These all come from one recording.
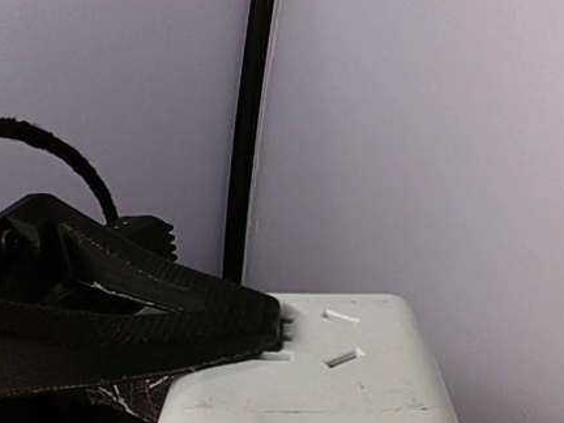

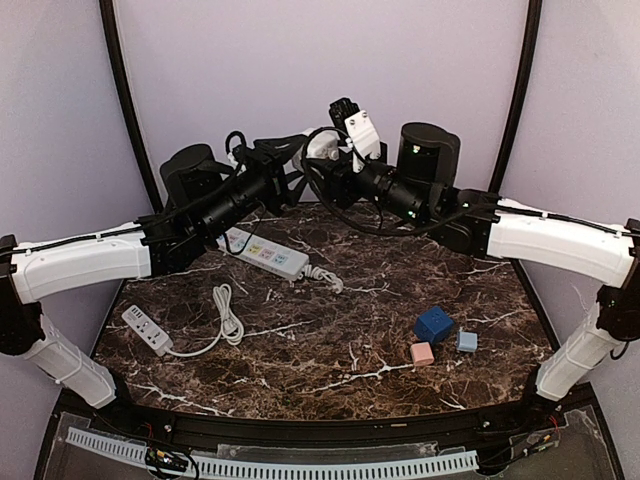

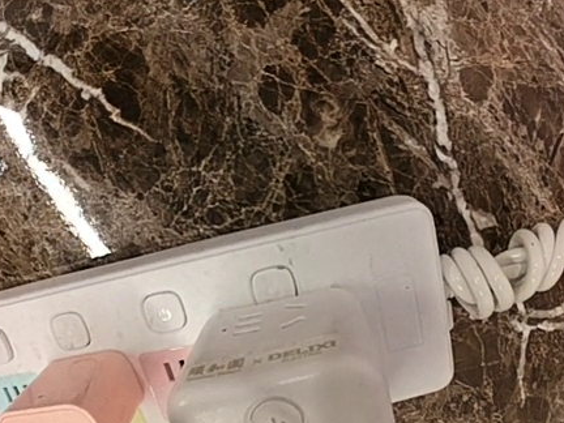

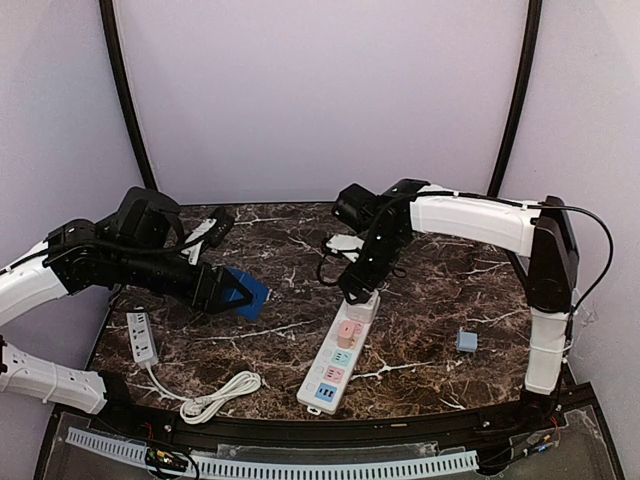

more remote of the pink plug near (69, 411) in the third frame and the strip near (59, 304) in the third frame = strip
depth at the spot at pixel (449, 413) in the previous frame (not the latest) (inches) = 8
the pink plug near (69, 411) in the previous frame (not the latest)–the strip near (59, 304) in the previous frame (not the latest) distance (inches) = 2
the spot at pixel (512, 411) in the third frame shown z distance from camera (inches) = 8
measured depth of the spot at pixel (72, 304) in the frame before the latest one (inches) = 6
